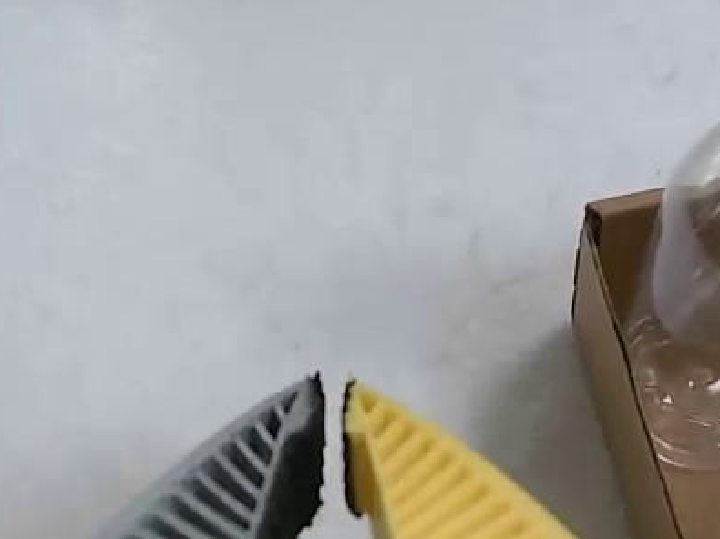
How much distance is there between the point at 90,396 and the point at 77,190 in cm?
8.5

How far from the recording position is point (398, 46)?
304 millimetres

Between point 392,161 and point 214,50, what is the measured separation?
98mm

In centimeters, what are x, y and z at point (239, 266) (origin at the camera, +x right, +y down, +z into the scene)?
(-3.8, -0.1, 26.2)

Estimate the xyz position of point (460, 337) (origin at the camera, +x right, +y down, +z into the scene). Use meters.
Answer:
(0.028, 0.019, 0.232)

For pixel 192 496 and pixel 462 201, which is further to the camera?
pixel 462 201

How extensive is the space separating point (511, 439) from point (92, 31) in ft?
0.810

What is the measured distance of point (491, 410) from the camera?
8.58 inches

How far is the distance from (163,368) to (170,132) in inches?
3.90

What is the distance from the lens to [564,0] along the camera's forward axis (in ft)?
0.971

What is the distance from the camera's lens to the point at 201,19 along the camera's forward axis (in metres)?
0.337

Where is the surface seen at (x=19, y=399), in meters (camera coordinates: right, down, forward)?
(-0.102, 0.039, 0.250)

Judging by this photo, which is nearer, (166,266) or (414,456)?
(414,456)

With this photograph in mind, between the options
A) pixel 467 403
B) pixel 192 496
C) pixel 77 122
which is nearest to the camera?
pixel 192 496

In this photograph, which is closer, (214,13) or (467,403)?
(467,403)

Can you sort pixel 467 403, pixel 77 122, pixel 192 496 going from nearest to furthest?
pixel 192 496
pixel 467 403
pixel 77 122

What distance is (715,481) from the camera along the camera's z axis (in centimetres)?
20.0

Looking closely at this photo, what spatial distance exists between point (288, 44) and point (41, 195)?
0.107 metres

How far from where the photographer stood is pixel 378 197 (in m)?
0.266

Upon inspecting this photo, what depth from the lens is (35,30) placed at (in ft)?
1.163

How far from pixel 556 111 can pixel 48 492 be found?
0.636ft

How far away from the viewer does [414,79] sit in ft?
0.962

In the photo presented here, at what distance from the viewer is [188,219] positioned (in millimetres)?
277
